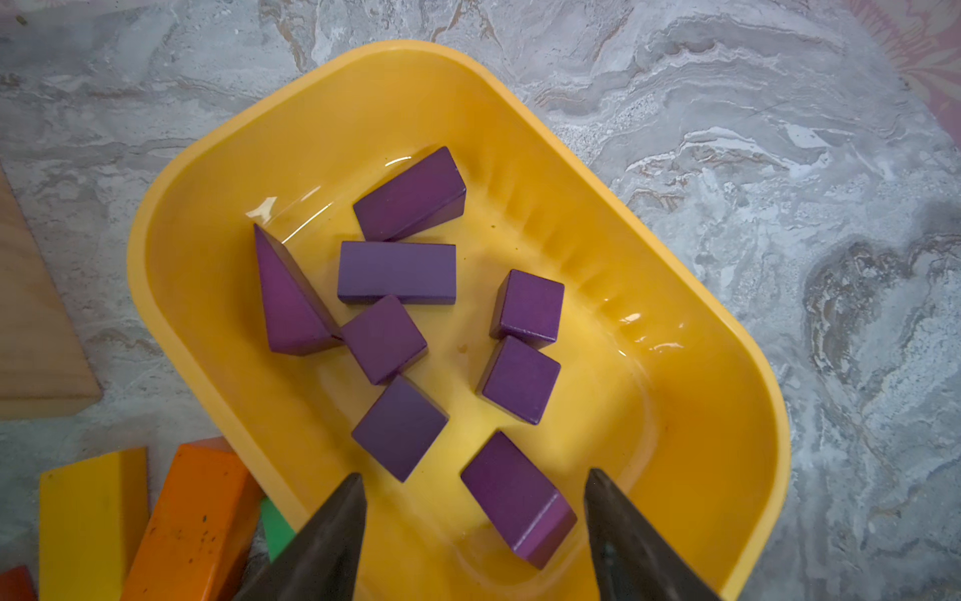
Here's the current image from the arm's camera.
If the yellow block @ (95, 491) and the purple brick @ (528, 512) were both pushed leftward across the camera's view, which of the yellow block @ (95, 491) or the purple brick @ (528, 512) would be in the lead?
the yellow block
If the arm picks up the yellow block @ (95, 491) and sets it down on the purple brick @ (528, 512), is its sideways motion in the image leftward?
no
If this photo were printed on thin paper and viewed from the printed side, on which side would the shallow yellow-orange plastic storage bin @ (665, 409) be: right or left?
right
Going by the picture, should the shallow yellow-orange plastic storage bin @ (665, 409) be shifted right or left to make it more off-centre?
right
